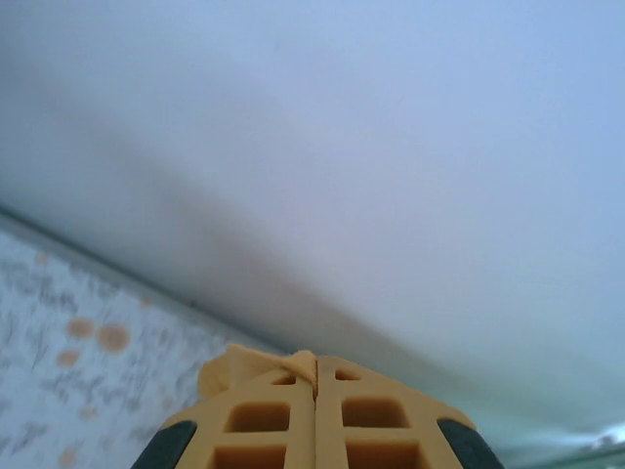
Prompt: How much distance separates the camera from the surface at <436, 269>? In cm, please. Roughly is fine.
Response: 52 cm

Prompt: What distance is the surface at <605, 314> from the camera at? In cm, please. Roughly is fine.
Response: 56 cm

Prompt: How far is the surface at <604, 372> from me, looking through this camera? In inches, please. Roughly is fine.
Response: 26 in

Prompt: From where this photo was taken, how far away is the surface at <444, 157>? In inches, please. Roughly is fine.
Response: 16 in

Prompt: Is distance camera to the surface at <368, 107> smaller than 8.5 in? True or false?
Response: false

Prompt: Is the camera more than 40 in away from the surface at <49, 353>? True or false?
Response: false

